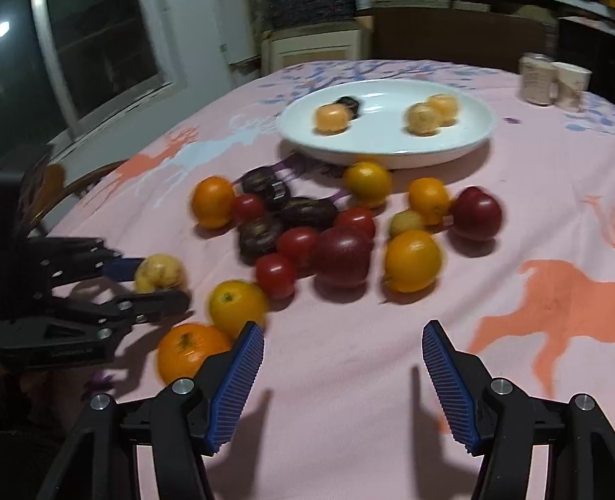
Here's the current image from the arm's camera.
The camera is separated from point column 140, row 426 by 65 mm.
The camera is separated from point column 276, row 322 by 188 mm.
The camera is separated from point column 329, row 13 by 1295 mm.
